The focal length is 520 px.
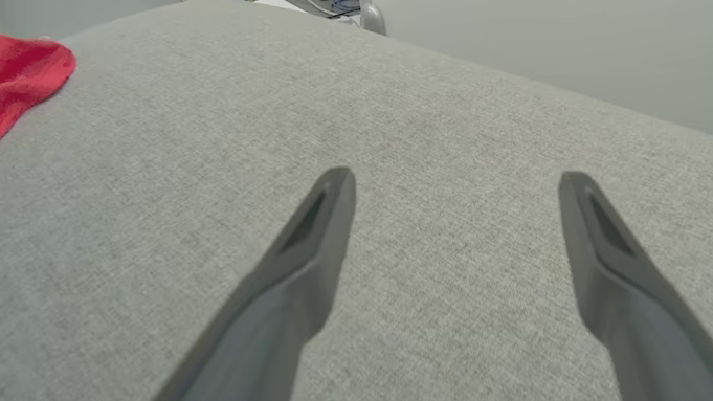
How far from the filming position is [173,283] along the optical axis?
218 mm

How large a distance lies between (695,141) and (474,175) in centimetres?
12.2

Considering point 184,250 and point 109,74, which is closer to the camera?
point 184,250

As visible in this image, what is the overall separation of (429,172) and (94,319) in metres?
0.145

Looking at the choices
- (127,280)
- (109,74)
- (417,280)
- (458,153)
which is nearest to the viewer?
(417,280)

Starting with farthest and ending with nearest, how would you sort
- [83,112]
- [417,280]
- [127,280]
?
[83,112] → [127,280] → [417,280]

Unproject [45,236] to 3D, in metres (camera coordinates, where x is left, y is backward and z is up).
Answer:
(0.137, -0.254, -0.015)

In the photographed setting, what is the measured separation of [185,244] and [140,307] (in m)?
0.031

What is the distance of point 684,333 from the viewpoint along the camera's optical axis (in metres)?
0.066

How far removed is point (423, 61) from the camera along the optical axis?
0.349 m

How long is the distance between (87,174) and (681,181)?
0.292 m

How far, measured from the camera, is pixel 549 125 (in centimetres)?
26.2

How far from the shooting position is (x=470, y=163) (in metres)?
0.243

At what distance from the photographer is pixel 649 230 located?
0.638ft

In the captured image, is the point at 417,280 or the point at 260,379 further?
the point at 417,280

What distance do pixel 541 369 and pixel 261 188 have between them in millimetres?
147

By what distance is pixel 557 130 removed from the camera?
25.8 cm

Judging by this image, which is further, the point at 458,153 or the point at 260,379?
the point at 458,153

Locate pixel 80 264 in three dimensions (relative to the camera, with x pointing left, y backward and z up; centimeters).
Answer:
(11.3, -23.6, -2.5)

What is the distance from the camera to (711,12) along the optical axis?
38.0cm

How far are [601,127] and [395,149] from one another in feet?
0.364

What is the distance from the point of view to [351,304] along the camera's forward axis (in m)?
0.193

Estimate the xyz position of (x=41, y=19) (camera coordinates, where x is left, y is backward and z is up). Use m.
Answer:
(0.898, -1.556, 0.523)
